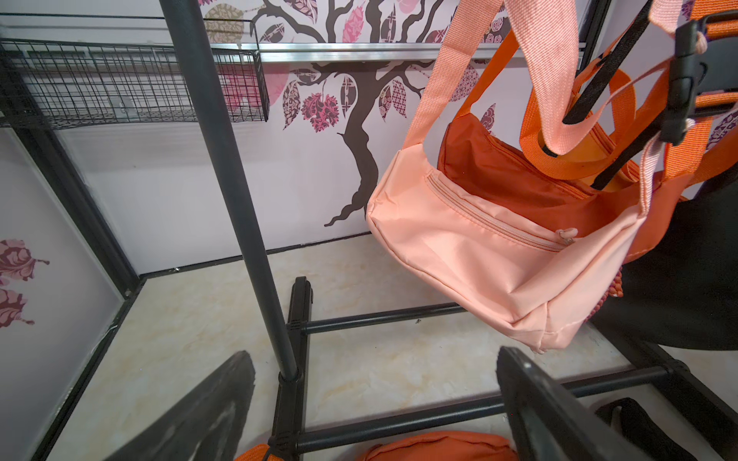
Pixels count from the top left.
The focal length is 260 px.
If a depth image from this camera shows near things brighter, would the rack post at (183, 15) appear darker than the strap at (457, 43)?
No
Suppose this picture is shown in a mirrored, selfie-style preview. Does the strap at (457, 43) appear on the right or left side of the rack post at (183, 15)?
Left
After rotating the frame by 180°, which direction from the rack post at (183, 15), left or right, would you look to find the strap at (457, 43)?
Left
